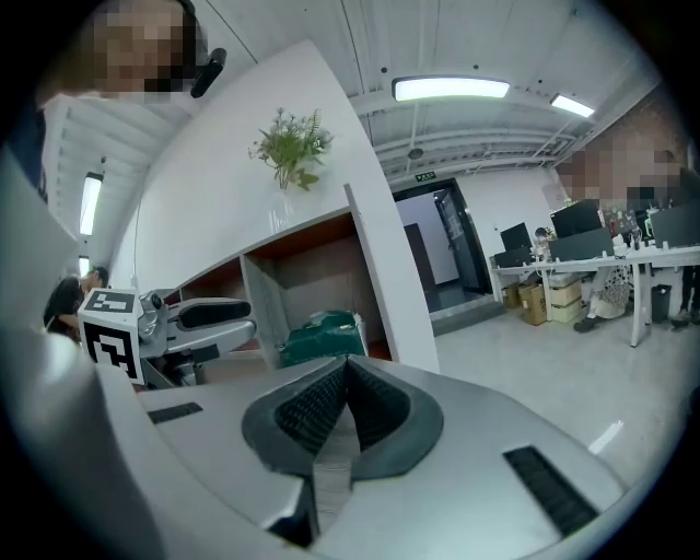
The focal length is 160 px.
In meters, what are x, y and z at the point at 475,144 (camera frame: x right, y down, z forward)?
(2.174, -2.313, 1.963)

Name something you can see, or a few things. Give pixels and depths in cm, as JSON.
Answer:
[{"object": "pack", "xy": [319, 337], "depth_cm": 27.9}]

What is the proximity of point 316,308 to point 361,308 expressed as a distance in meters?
0.116

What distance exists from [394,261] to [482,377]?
1937 millimetres

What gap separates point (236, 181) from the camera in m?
0.490

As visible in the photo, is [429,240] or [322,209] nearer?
[322,209]

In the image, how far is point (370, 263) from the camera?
26.2cm

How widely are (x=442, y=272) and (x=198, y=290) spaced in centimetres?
371.6

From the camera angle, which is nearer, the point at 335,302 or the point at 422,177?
the point at 335,302

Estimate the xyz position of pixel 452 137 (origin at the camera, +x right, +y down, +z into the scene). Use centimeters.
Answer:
(146.6, -201.8, 169.4)

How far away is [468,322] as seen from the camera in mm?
2439

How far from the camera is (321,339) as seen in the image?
279 mm

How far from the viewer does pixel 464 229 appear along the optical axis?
2846 mm

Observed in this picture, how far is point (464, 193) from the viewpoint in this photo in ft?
8.871

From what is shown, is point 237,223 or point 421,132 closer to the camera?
point 237,223

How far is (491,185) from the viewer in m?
2.513

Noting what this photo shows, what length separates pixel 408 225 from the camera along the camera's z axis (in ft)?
10.957

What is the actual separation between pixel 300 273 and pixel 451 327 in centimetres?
289.1
